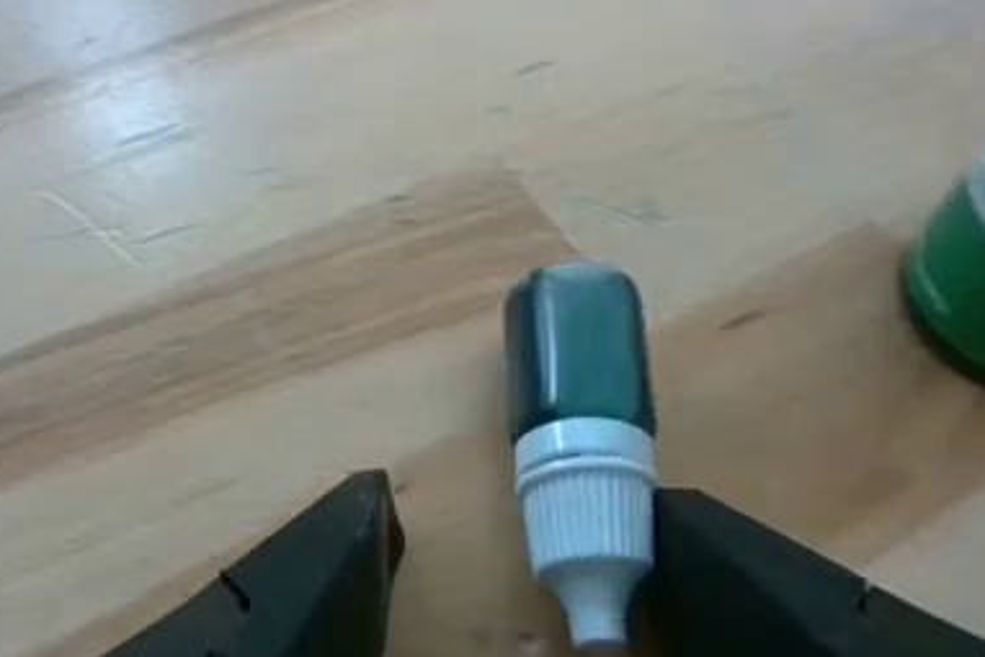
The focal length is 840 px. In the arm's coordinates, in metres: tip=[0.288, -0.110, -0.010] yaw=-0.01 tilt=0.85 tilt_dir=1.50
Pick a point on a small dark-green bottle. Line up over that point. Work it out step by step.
Small dark-green bottle: at (578, 387)
Going straight down, the gripper lands at: (520, 514)
Gap right in the image ≈ 0.004 m
Gap up in the image ≈ 0.009 m
Image right, in the arm's axes = (cos(yaw), sin(yaw)) = (cos(-0.01), sin(-0.01)) = (1.000, -0.010)
Image up, in the arm's axes = (-sin(yaw), cos(yaw)) = (0.010, 1.000)
Move = gap right × image right + gap up × image up = 0.004 × (1.000, -0.010) + 0.009 × (0.010, 1.000) = (0.004, 0.009) m
New position = tip + move = (0.288, -0.110) + (0.004, 0.009) = (0.292, -0.101) m
Distance to move = √(0.004² + 0.009²) = 0.010 m
Lined up before moving (within 0.02 m)? 0.010 < 0.02, so yes
